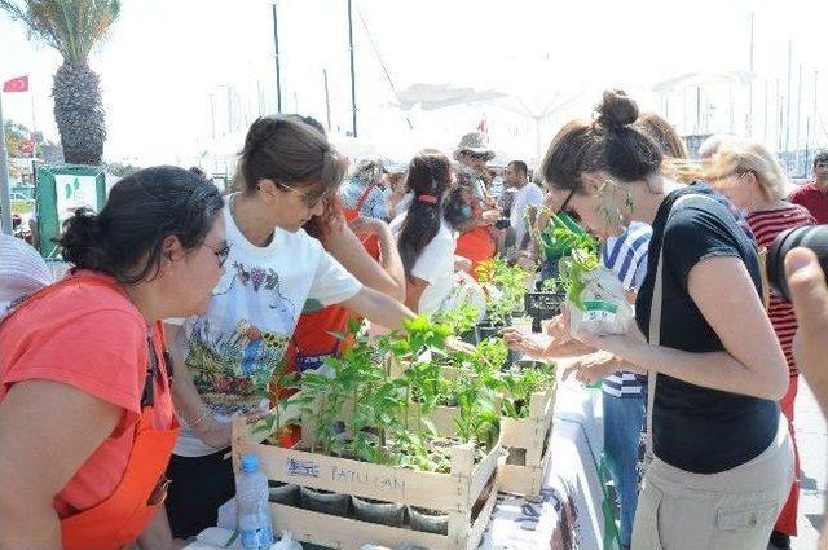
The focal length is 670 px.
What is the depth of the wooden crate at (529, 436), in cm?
175.2
